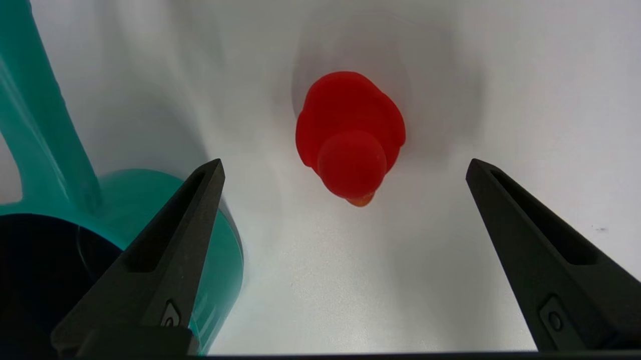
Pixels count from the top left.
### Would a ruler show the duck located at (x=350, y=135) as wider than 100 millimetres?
Nope.

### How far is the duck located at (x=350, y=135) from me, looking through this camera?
About 12.2 centimetres.

